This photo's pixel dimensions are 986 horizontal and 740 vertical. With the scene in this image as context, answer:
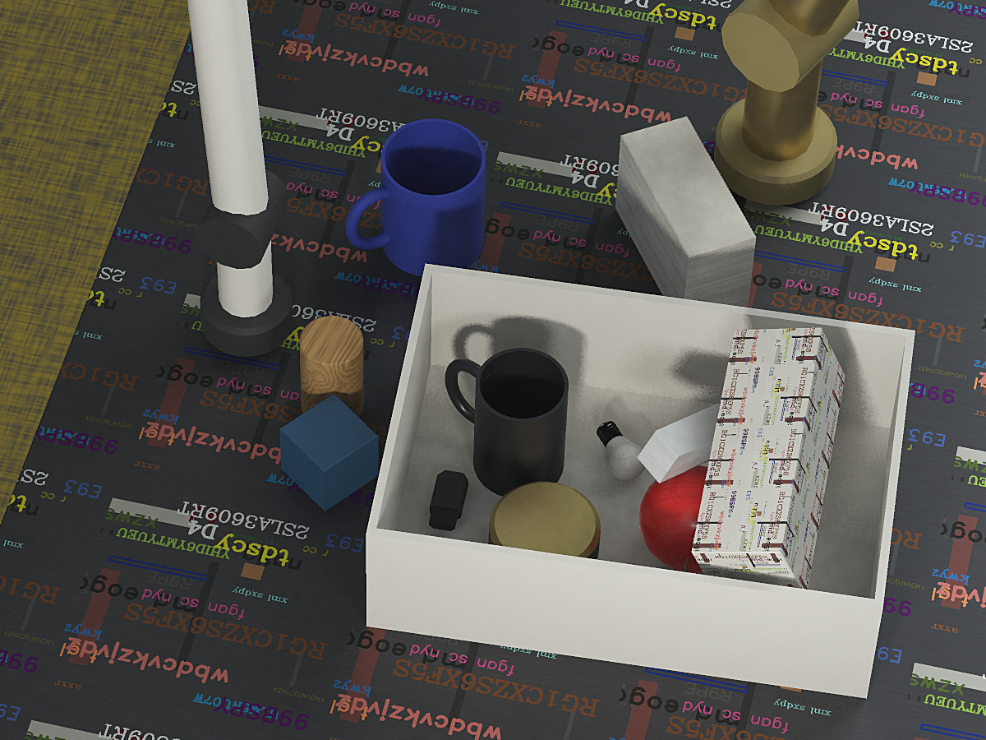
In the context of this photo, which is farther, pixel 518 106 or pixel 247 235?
pixel 518 106

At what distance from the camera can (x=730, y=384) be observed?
9.510 ft

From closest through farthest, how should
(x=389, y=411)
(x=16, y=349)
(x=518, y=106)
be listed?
(x=389, y=411)
(x=518, y=106)
(x=16, y=349)

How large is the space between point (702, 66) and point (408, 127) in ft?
1.020

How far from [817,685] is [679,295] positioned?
36.6cm

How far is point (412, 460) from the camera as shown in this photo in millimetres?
3023

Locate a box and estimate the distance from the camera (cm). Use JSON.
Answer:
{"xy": [770, 457], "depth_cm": 285.0}

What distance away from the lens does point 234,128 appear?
2.892 m

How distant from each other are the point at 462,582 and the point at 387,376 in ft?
0.878

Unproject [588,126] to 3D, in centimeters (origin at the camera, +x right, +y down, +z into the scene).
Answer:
(8.0, -20.4, 324.4)

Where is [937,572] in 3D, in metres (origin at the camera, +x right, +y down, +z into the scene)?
(0.341, 0.155, 2.972)

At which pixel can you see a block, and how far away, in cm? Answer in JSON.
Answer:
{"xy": [680, 445], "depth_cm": 289.3}

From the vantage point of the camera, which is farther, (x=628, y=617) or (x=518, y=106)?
(x=518, y=106)

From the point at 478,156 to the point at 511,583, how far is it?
1.358 feet

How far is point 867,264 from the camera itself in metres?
3.159

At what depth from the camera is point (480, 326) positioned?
3.034 m

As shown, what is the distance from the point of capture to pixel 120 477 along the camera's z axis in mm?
3011

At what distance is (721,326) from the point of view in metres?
2.986

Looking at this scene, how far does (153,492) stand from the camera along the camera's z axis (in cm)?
300.3
